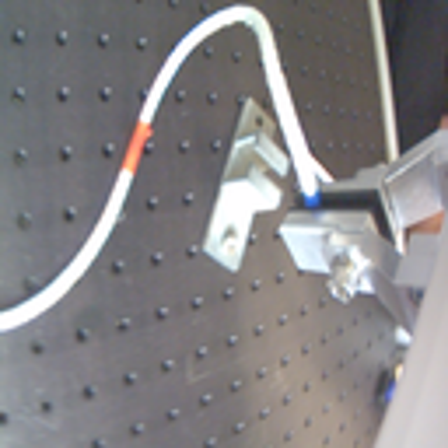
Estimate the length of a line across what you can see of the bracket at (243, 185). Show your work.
Actual size ≈ 4.0 cm
Edge pixels: (221, 179), (281, 197)
Size in the image = √((281 - 221)² + (197 - 179)²) = 63 px
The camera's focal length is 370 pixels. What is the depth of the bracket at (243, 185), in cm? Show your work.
Distance = focal length · actual size / size in the image = 370 · 4.0 / 63 = 23.5 cm
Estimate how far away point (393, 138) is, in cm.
40.6
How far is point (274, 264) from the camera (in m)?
0.272
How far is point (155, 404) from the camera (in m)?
0.212
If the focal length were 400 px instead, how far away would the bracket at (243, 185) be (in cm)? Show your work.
Distance = focal length · actual size / size in the image = 400 · 4.0 / 63 = 25.4 cm
